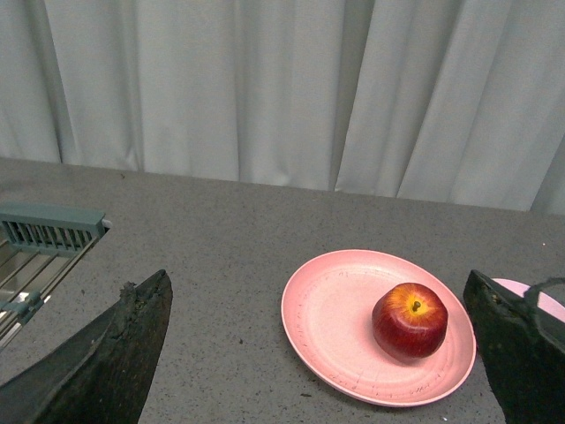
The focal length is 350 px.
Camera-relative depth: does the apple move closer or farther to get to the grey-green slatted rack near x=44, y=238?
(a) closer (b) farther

b

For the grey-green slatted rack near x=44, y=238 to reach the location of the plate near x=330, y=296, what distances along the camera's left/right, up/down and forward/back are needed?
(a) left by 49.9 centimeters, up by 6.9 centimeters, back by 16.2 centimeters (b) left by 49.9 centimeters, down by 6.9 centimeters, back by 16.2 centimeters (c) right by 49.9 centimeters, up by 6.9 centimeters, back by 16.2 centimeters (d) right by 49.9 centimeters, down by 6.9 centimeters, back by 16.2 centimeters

d

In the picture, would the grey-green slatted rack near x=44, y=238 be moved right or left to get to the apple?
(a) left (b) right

b

